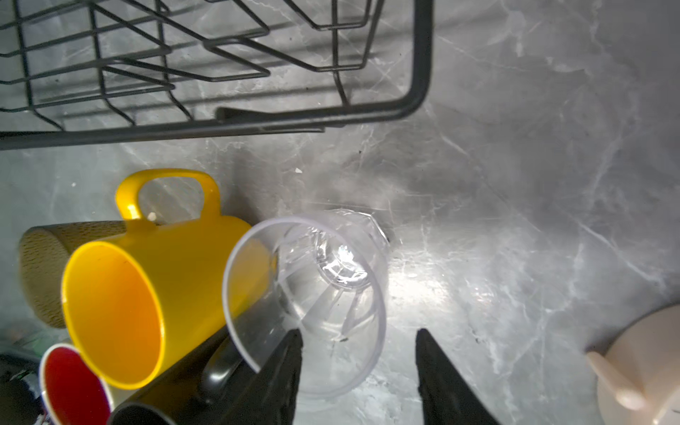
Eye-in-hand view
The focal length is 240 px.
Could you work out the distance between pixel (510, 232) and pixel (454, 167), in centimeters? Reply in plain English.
The distance from pixel (510, 232) to pixel (454, 167) is 5.6 centimetres.
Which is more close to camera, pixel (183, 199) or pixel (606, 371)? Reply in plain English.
Of pixel (183, 199) and pixel (606, 371), the one in front from the camera's view is pixel (606, 371).
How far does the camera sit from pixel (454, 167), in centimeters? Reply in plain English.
The camera is separated from pixel (454, 167) by 16.9 centimetres.
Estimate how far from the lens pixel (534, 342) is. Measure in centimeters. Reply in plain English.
In camera coordinates, pixel (534, 342) has a depth of 17.0 centimetres.
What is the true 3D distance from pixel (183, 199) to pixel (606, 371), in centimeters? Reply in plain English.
As the crow flies, pixel (183, 199) to pixel (606, 371) is 34.8 centimetres.
